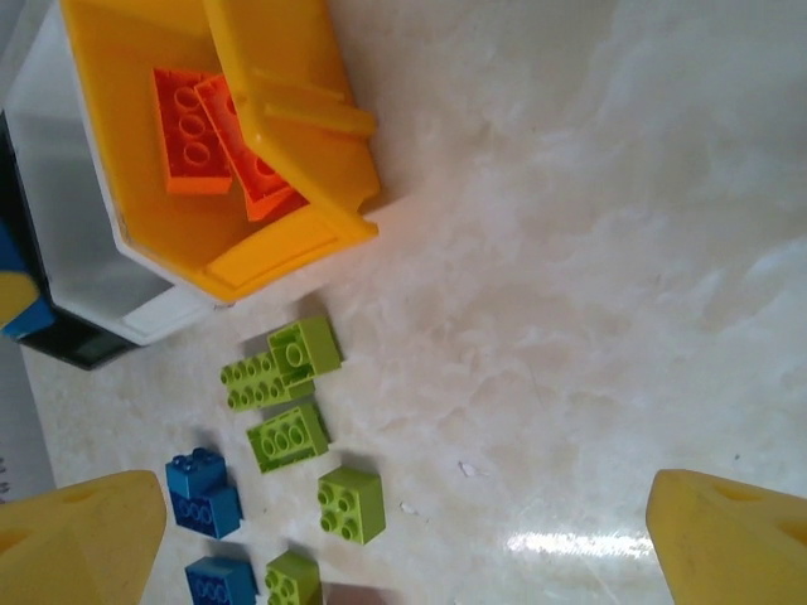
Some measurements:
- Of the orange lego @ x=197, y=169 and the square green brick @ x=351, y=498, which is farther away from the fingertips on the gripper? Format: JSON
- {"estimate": "orange lego"}
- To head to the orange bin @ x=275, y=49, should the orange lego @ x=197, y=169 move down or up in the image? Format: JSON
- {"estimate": "up"}
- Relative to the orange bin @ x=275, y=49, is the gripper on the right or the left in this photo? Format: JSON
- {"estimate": "right"}
